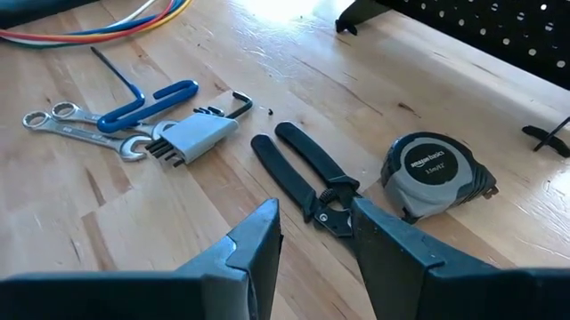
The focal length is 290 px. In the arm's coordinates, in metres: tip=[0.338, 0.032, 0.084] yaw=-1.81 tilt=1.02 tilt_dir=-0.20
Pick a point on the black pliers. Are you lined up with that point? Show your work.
Black pliers: pixel (286, 176)
Where the gripper would land if it went straight down: (315, 282)
Offset right in the picture ≈ -0.020 m
Offset up in the picture ≈ 0.081 m
Picture right, in the arm's axes = (cos(yaw), sin(yaw)) = (cos(-1.81), sin(-1.81)) = (-0.237, -0.972)
Picture up, in the arm's axes = (-sin(yaw), cos(yaw)) = (0.972, -0.237)
Move = offset right · picture right + offset up · picture up = -0.020 · (-0.237, -0.972) + 0.081 · (0.972, -0.237) = (0.083, 0.000) m
New position = tip + move = (0.338, 0.032) + (0.083, 0.000) = (0.421, 0.032) m
Distance to move = √(0.083² + 0.000²) = 0.083 m
Lined up (within 0.02 m)? 0.083 ≥ 0.02, so no
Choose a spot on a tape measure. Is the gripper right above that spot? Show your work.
Tape measure: pixel (430, 173)
Where the gripper would land if it went straight down: (315, 282)
Offset right in the picture ≈ 0.083 m
Offset up in the picture ≈ 0.062 m
Picture right, in the arm's axes = (cos(yaw), sin(yaw)) = (cos(-1.81), sin(-1.81)) = (-0.237, -0.972)
Picture up, in the arm's axes = (-sin(yaw), cos(yaw)) = (0.972, -0.237)
Move = offset right · picture right + offset up · picture up = 0.083 · (-0.237, -0.972) + 0.062 · (0.972, -0.237) = (0.041, -0.095) m
New position = tip + move = (0.338, 0.032) + (0.041, -0.095) = (0.379, -0.063) m
Distance to move = √(0.041² + (-0.095)²) = 0.103 m
Lined up (within 0.02 m)? 0.103 ≥ 0.02, so no
